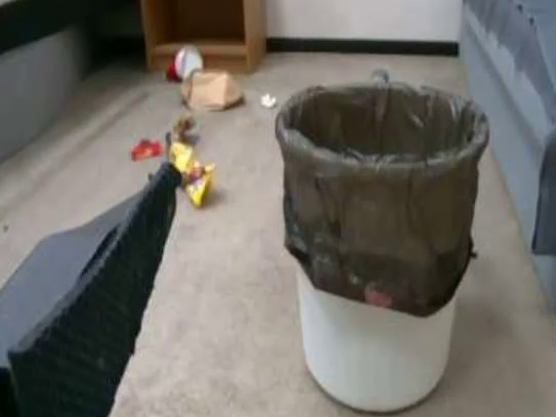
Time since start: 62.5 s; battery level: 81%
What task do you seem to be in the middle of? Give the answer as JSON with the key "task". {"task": "picking up litter from the floor and putting it in the bin"}
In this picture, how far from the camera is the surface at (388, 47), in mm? 1949 millimeters.
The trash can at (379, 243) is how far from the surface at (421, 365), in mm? 140 millimeters.
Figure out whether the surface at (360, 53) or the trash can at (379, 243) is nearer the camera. The trash can at (379, 243).
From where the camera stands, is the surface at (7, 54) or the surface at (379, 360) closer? The surface at (379, 360).
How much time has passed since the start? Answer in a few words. 62.5 s
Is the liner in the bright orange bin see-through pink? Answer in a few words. No, the bin is white and its liner is dark.
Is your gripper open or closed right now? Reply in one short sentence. I can't tell for sure, because only a dark, textured part of the gripper shows at the left and its grip isn't clear.
